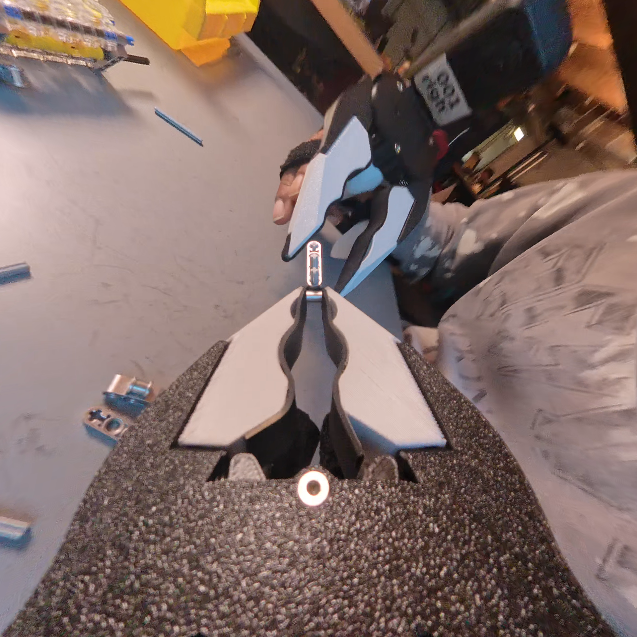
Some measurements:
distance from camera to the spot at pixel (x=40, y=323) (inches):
5
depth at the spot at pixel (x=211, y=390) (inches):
3
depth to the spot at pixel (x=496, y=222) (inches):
14
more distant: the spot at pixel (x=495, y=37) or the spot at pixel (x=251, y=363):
spot at pixel (x=495, y=37)
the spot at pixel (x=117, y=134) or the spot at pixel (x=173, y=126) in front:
spot at pixel (x=117, y=134)
